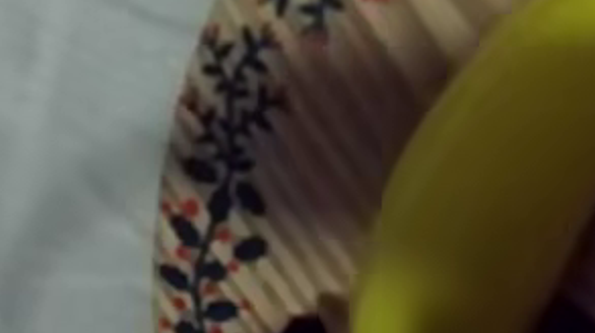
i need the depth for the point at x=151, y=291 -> 19.3 cm.
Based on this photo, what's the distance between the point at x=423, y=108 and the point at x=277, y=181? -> 3.7 cm.
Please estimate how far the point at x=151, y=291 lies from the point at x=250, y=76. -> 6.2 cm.
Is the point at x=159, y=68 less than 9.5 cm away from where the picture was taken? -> No.
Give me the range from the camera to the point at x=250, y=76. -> 17.0 cm.
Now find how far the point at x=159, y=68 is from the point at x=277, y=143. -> 3.9 cm.
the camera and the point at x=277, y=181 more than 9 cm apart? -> Yes.
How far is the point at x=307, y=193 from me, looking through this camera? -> 16.9 cm.
